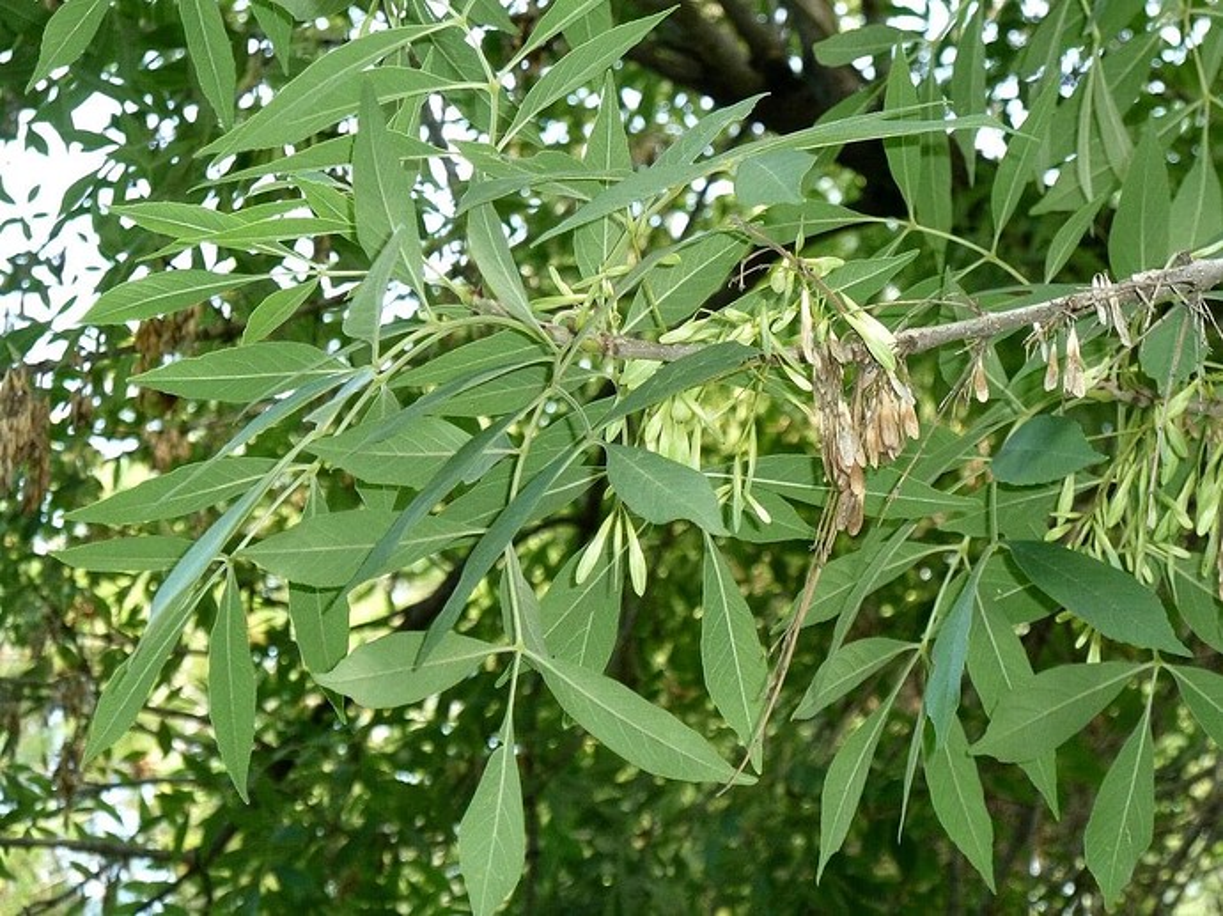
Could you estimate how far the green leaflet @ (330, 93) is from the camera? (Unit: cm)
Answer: 87.5
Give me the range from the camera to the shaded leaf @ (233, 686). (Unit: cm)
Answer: 98.1
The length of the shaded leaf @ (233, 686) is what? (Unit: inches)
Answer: 3.5
